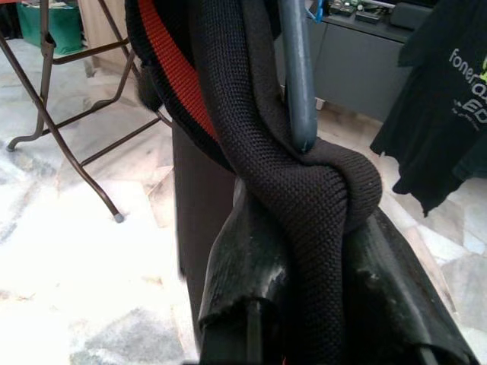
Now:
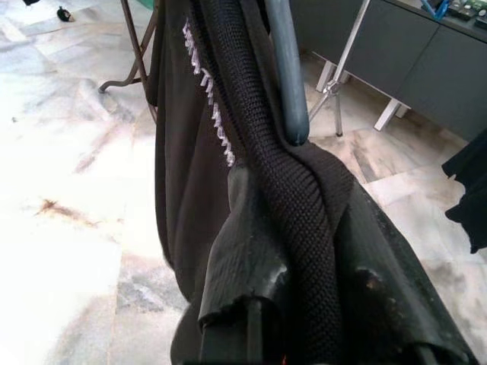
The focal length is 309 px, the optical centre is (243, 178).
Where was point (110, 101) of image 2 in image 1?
[24, 158]
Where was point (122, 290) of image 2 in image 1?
[75, 361]
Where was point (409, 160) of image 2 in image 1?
hidden
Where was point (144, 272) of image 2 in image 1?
[97, 333]
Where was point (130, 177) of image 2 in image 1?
[62, 234]
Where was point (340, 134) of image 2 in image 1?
hidden
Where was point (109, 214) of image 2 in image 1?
[45, 281]
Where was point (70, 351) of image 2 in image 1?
out of view
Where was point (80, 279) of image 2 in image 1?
out of view
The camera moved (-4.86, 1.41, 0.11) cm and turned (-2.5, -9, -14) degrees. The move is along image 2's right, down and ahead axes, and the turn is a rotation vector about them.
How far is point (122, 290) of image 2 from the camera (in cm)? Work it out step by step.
Same point in image 1: (75, 361)
Lens distortion: small
Corrected for the turn = (75, 361) rotated by (2.5, 9, 14) degrees = (103, 295)
Disparity in x = 103 - 122 = -19 px
Pixels from centre = 103 - 243 = -140 px
Depth = (focal length * move right - pixels from centre * move ahead) / disparity = (309 * (-4.86) - (-140) * 0.11) / (-19) = (-1501.74 - (-15.4)) / (-19) = -1486.34 / (-19) = 78.2 cm
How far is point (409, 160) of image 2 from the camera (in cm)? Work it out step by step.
Same point in image 1: hidden, so can't triangulate
Estimated depth: about 138.1 cm
